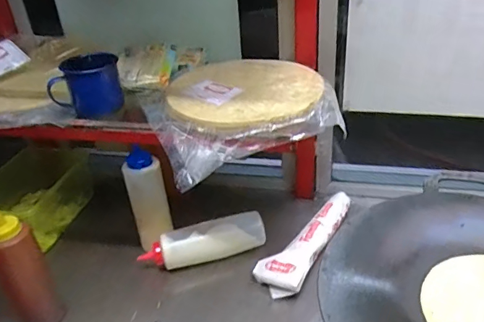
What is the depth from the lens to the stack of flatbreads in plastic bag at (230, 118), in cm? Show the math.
Opposite edges: (160, 143), (328, 82)
True size across the view ≈ 25.3 cm
Size in pixels = sqrt((328 - 160)^2 + (143 - 82)^2) = 179 px
Focal length ≈ 440 px
Depth = focal length * true size / size in pixels = 440 * 25.3 / 179 = 62.2 cm
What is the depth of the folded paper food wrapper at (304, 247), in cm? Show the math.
Opposite edges: (257, 281), (350, 199)
True size across the view ≈ 21.7 cm
Size in pixels = sqrt((350 - 257)^2 + (281 - 199)^2) = 124 px
Depth = focal length * true size / size in pixels = 440 * 21.7 / 124 = 77.0 cm
